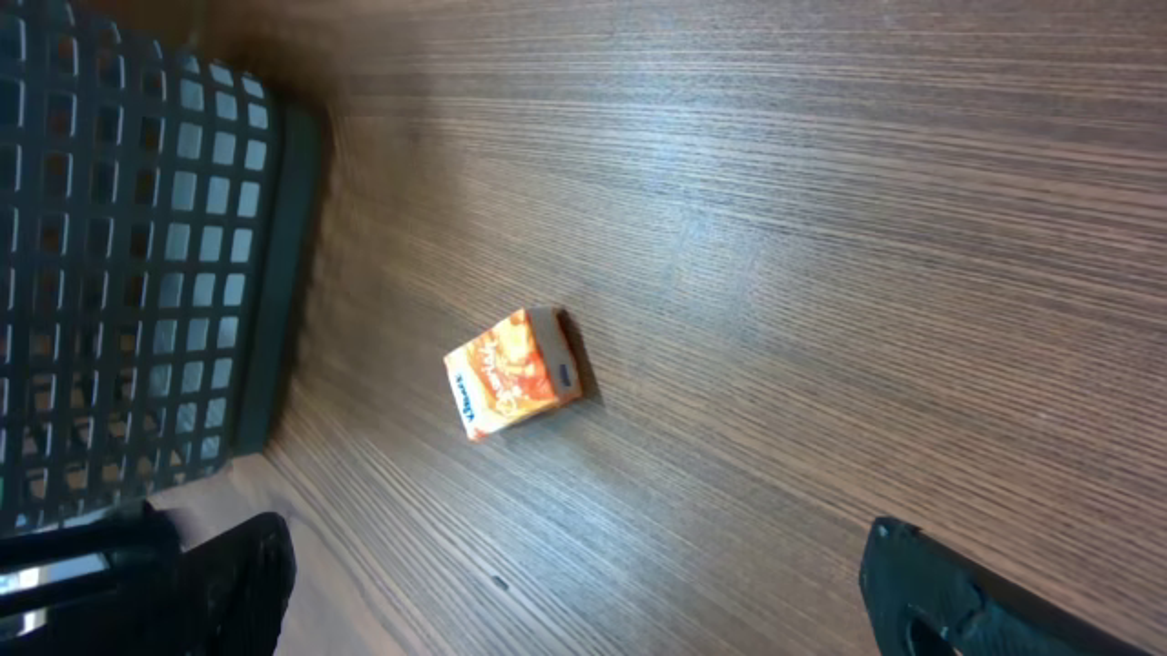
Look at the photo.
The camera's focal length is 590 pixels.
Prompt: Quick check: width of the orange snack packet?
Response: 49 mm

